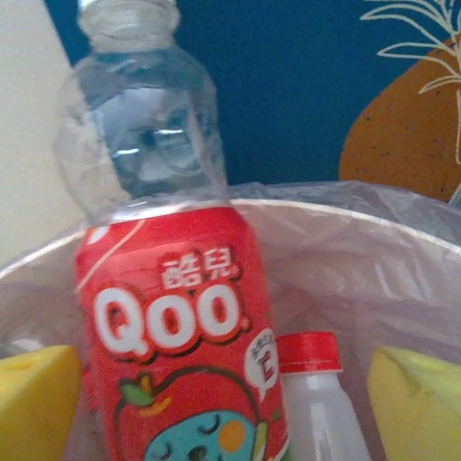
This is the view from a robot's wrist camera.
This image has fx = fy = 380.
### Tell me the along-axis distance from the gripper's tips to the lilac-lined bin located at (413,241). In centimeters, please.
4.7 cm

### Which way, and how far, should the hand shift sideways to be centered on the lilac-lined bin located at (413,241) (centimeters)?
right by 6.6 cm

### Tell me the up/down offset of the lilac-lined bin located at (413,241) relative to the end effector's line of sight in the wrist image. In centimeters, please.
up by 1.0 cm

